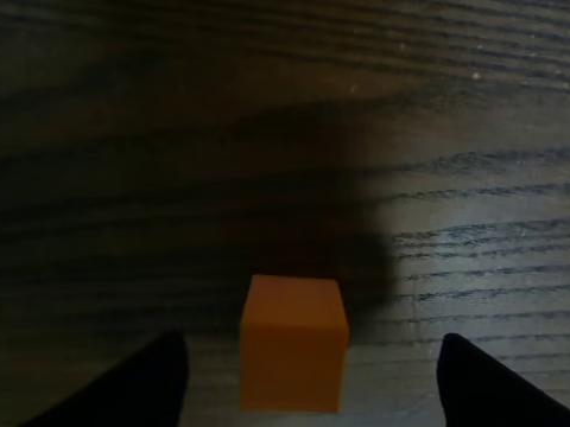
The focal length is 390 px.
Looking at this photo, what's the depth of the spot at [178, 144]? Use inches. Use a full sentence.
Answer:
The spot at [178, 144] lies at roughly 4.2 inches from the camera.
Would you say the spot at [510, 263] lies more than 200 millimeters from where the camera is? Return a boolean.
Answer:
False
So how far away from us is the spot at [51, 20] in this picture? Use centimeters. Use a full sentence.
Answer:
From the viewpoint of this photo, the spot at [51, 20] is 9.9 centimeters away.
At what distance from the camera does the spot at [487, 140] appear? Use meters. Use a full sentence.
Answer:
Relative to the camera, the spot at [487, 140] sits at a depth of 0.103 meters.
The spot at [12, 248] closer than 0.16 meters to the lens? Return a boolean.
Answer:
True
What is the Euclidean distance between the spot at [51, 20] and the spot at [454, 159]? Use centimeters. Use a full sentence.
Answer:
A straight line from the spot at [51, 20] to the spot at [454, 159] would be 11.1 centimeters long.
